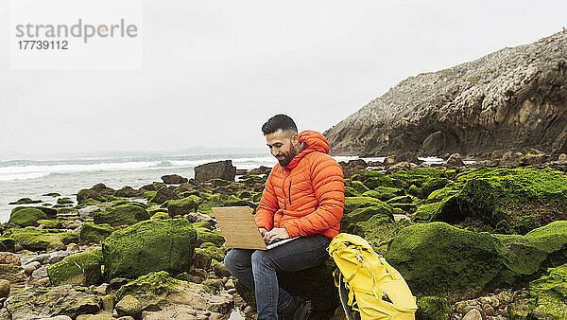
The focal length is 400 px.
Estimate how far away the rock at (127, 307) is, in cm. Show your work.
Edge pixels: (115, 306), (142, 306)
Actual size ~ 28.3 cm
Size in pixels = 142 - 115 = 27 px
Distance from the camera = focal length * actual size / size in pixels = 400 * 28.3 / 27 = 419.3 cm
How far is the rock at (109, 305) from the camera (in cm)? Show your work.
Edge pixels: (108, 294), (108, 314)
Actual size ~ 21.2 cm
Size in pixels = 314 - 294 = 20 px
Distance from the camera = focal length * actual size / size in pixels = 400 * 21.2 / 20 = 424.0 cm
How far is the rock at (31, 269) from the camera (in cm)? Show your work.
Edge pixels: (25, 274), (39, 262)
Actual size ~ 27.0 cm
Size in pixels = sqrt((39 - 25)**2 + (274 - 262)**2) = 18 px
Distance from the camera = focal length * actual size / size in pixels = 400 * 27.0 / 18 = 600.0 cm
